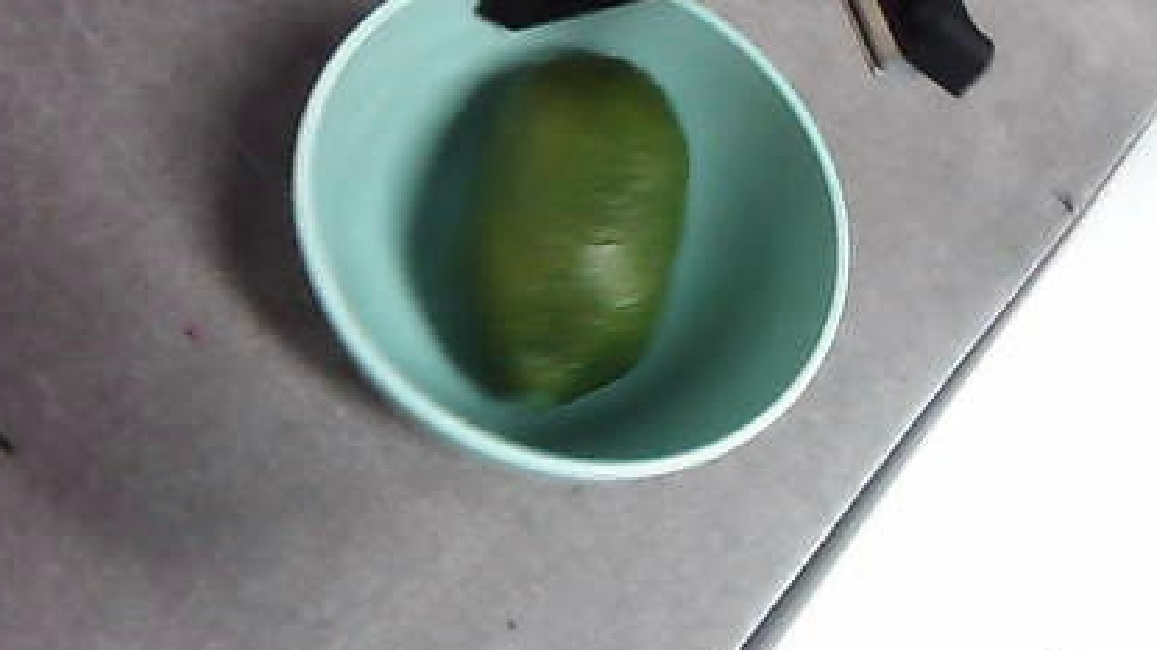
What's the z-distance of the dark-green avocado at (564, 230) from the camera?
28.2 centimetres
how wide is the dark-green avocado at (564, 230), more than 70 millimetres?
No
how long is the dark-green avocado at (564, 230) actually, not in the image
8.2 centimetres
